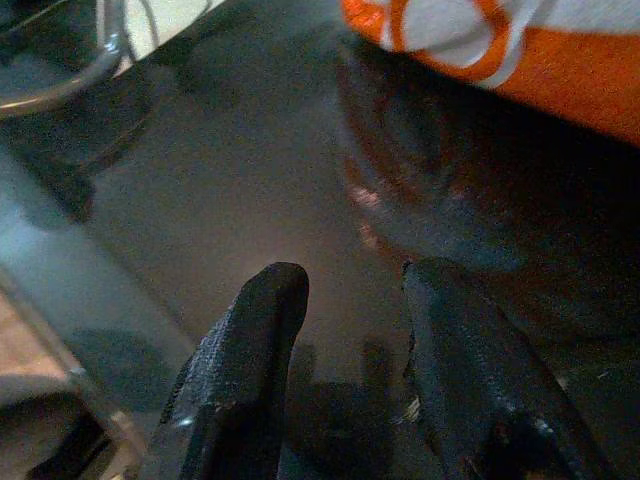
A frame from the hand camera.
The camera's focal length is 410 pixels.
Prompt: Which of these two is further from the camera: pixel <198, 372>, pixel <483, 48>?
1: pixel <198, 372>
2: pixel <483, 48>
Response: 2: pixel <483, 48>

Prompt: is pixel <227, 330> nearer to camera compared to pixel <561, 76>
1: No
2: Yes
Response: 2: Yes

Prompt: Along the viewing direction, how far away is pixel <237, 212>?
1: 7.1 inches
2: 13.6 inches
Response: 1: 7.1 inches

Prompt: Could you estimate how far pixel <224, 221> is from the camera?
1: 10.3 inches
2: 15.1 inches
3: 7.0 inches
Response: 3: 7.0 inches

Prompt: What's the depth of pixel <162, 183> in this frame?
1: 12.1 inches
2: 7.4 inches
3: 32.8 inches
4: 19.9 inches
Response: 2: 7.4 inches

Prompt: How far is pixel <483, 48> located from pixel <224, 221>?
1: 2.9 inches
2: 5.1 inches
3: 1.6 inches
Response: 2: 5.1 inches

